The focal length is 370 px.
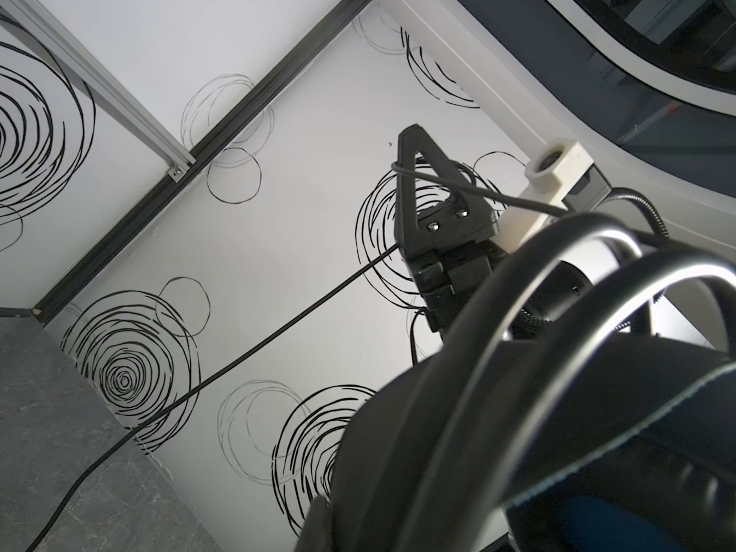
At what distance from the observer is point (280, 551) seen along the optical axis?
2.233 feet

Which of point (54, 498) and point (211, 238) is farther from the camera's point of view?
point (211, 238)

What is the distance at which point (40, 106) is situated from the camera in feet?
1.56

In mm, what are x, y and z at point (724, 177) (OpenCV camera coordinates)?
(1730, -442, 1964)

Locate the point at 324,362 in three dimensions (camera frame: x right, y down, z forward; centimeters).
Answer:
(-9.1, 16.6, 73.4)

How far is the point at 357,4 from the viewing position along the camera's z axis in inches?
32.09

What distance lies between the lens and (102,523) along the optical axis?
0.47m

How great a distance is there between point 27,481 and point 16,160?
41.4 centimetres

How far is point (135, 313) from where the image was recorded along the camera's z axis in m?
0.73

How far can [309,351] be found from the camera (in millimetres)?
735

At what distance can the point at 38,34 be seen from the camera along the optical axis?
0.40m

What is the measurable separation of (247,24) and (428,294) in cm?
63.6

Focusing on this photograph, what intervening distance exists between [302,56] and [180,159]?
1.076ft

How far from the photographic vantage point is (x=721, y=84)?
1.51 m

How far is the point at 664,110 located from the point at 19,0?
2.52 metres

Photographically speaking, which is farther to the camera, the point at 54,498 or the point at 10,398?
the point at 10,398

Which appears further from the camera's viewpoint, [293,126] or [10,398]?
[293,126]
